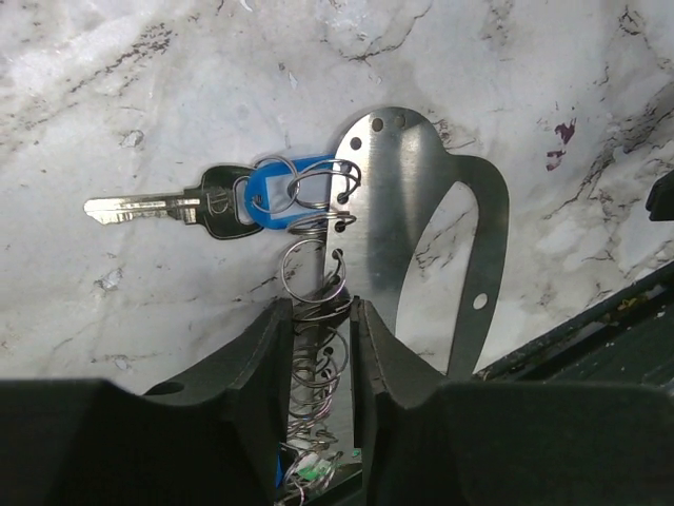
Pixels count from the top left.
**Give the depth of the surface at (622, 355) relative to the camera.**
About 23.2cm

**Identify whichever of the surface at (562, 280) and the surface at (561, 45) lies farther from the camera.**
The surface at (562, 280)

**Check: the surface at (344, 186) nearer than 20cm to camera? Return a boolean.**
True

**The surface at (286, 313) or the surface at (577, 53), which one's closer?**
The surface at (286, 313)

